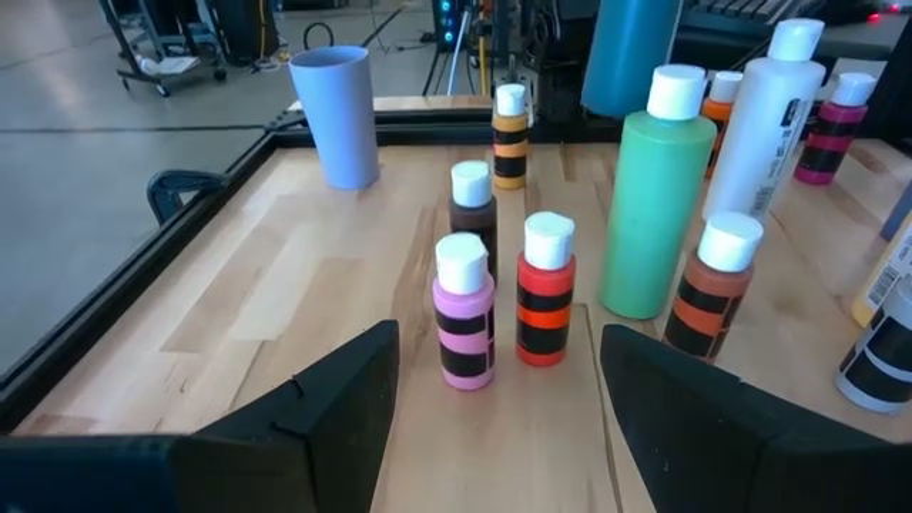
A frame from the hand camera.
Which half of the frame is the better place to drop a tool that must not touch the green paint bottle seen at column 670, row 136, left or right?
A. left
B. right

A. left

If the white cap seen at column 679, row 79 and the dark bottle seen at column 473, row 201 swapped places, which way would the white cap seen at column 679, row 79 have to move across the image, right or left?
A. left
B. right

A. left

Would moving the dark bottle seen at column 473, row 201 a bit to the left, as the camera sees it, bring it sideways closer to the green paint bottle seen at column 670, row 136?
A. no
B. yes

A. no

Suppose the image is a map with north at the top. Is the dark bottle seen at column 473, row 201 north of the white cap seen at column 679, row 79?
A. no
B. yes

A. no

